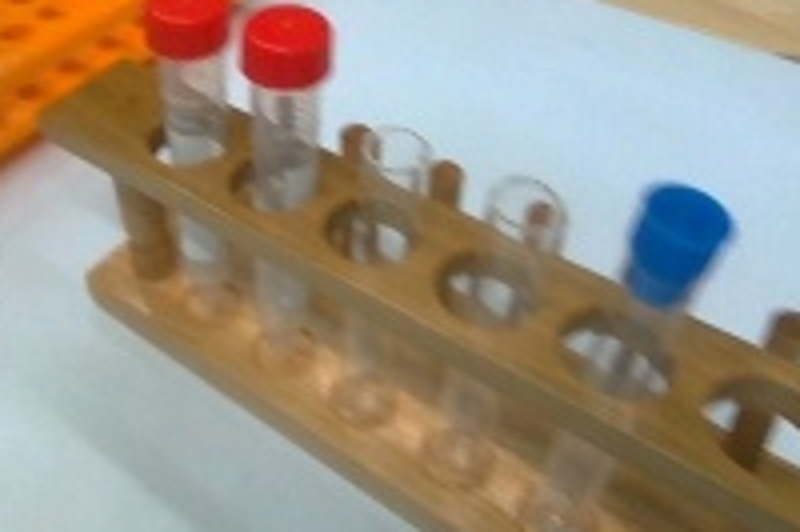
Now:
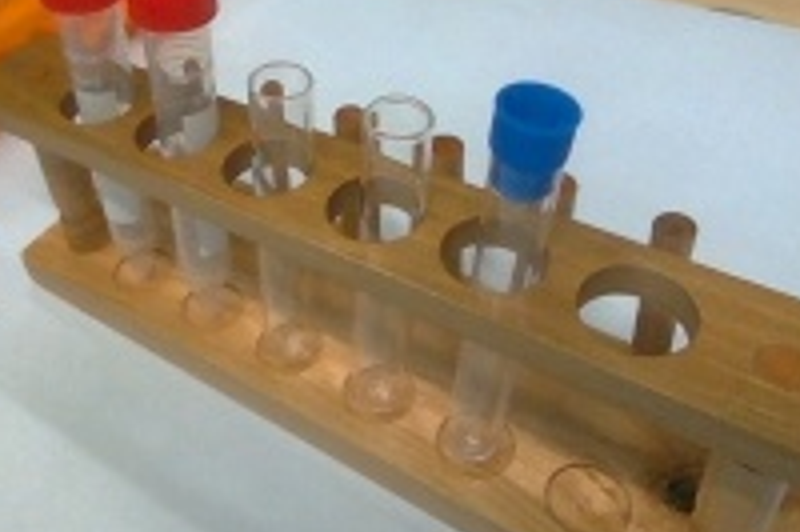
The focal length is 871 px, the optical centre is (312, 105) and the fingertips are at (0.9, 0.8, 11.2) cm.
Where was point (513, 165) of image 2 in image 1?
[652, 271]
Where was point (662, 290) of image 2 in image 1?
[793, 406]
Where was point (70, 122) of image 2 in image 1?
[155, 158]
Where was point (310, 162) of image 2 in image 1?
[414, 227]
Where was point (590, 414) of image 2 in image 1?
[681, 505]
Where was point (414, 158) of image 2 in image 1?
[524, 232]
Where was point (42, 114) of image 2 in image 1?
[128, 148]
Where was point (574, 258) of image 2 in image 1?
[701, 364]
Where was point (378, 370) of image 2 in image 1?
[455, 433]
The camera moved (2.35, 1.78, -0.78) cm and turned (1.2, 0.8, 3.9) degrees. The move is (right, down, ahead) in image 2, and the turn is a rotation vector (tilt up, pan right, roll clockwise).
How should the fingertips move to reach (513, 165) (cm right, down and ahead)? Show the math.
In image 1: (652, 271)
Lens distortion: small
Without the rotation = (652, 271) rotated by (-1.2, -0.8, -3.9) degrees = (650, 266)
Shift in x = 650 - 513 = 137 px
Pixels from centre = 650 - 312 = 338 px
Depth = (focal length * move right - pixels from centre * move ahead) / shift = (871 * 2.35 - 338 * (-0.78)) / 137 = (2046.85 - (-263.64)) / 137 = 2310.49 / 137 = 16.9 cm
Right of the camera = (x - centre x) * depth / focal length = (513 - 312) * 16.9 / 871 = 3.9 cm
Down from the camera = (y - centre y) * depth / focal length = (165 - 105) * 16.9 / 871 = 1.2 cm
From the fingertips = (right, down, depth) - fingertips = (3.9, 1.2, 16.9) - (0.9, 0.8, 11.2) = (3.0, 0.4, 5.7) cm
Is that point where the fingertips would close? no
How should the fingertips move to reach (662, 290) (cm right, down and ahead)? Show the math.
In image 1: (793, 406)
Lens distortion: small
Without the rotation = (793, 406) rotated by (-1.2, -0.8, -3.9) degrees = (800, 391)
Shift in x = 800 - 662 = 138 px
Pixels from centre = 800 - 312 = 488 px
Depth = (focal length * move right - pixels from centre * move ahead) / shift = (871 * 2.35 - 488 * (-0.78)) / 138 = (2046.85 - (-380.64)) / 138 = 2427.49 / 138 = 17.6 cm
Right of the camera = (x - centre x) * depth / focal length = (662 - 312) * 17.6 / 871 = 7.1 cm
Down from the camera = (y - centre y) * depth / focal length = (290 - 105) * 17.6 / 871 = 3.7 cm
From the fingertips = (right, down, depth) - fingertips = (7.1, 3.7, 17.6) - (0.9, 0.8, 11.2) = (6.2, 2.9, 6.4) cm
Is that point where the fingertips would close? no
